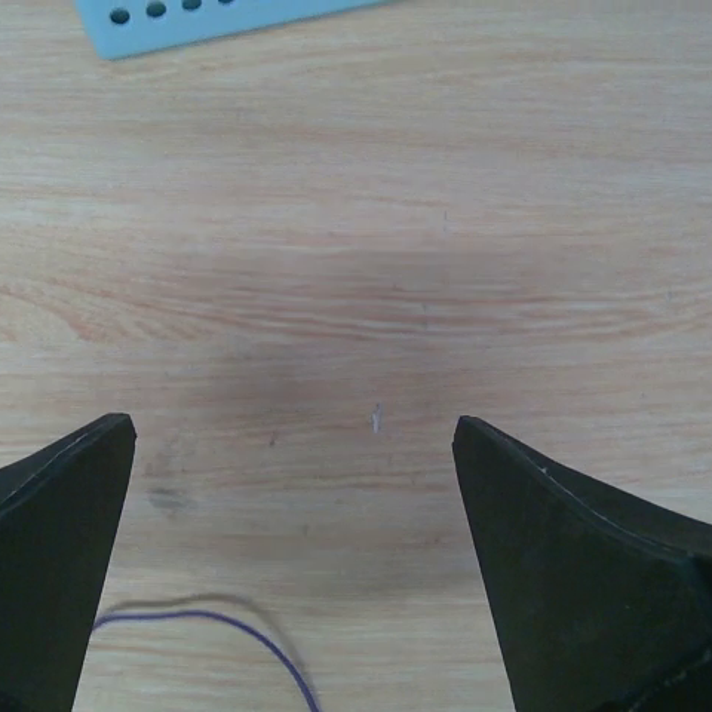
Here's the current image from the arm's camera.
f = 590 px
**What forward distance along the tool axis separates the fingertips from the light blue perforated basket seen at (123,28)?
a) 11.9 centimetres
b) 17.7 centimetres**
b) 17.7 centimetres

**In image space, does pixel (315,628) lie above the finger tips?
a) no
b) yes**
a) no

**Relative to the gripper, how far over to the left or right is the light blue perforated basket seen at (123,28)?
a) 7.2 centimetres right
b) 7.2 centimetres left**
b) 7.2 centimetres left

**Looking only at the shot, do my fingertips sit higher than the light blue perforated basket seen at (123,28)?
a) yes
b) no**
b) no

